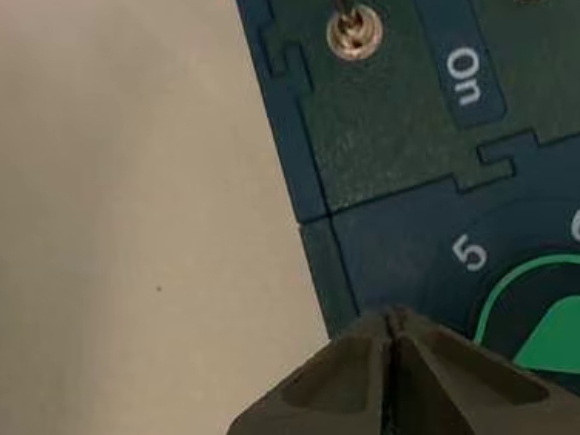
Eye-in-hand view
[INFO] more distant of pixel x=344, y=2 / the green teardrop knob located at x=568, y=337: pixel x=344, y=2
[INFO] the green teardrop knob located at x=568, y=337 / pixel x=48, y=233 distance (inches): 9.7
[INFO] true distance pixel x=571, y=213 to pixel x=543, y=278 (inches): 1.0
